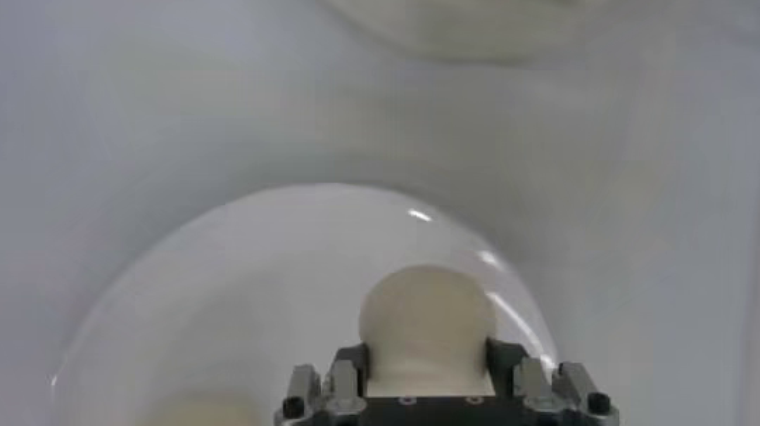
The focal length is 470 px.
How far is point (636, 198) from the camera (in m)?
0.373
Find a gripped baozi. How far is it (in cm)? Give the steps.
Location: (428, 318)
Edge pixels: (359, 330), (496, 330)
Size in pixels = 496 - 359 = 137 px
Actual size: about 6.9 cm
Distance = focal length * actual size / size in pixels = 470 * 6.9 / 137 = 23.7 cm
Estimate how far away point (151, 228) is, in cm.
27.7
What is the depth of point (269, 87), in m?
0.297
